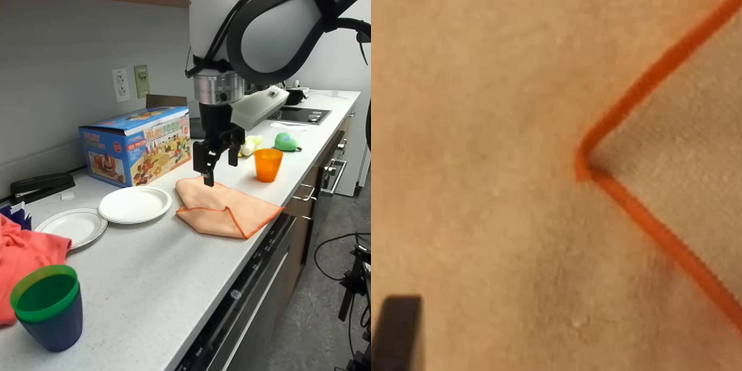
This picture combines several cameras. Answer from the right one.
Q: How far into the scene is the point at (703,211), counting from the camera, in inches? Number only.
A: 10.0
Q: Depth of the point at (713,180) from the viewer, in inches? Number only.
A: 9.9
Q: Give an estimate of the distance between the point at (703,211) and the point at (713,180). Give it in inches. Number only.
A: 0.4
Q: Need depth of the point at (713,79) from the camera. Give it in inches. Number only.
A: 9.6
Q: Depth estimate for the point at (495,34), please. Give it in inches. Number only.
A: 9.7
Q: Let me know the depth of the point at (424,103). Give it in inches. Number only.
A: 10.0
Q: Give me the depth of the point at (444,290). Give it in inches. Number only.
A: 10.6
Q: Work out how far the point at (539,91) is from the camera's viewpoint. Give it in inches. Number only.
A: 9.9
